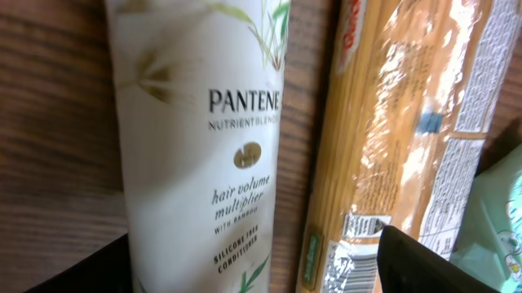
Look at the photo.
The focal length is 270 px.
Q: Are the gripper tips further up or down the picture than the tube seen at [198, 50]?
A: Down
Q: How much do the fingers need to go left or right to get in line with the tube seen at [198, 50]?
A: Left by 1.3 cm
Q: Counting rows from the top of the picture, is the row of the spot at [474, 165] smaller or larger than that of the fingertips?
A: Smaller
